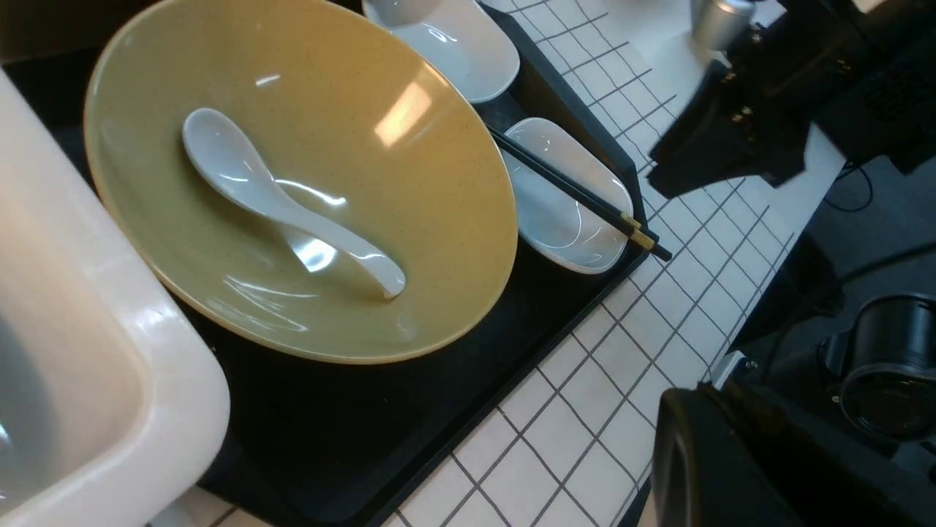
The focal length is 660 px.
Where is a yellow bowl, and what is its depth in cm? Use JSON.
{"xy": [365, 130], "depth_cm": 42.4}
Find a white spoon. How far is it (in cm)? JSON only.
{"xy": [225, 158], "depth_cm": 36.8}
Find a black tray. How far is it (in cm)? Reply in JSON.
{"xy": [342, 432], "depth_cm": 36.3}
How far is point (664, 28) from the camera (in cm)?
84.1
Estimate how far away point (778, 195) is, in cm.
77.4
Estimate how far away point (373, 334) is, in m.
0.34
